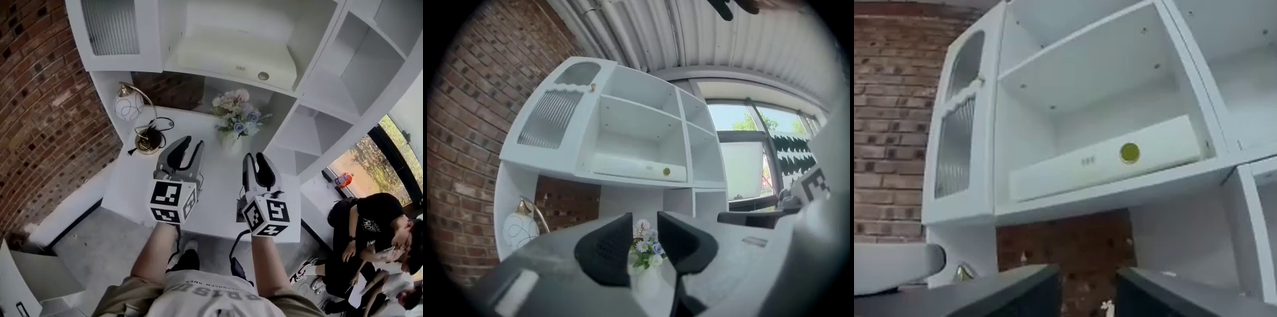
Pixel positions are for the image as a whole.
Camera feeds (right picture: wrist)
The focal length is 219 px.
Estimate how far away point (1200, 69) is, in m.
0.276
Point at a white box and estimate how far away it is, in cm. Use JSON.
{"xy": [1107, 156], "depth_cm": 30.2}
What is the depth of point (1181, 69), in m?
0.345
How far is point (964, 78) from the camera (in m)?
0.547
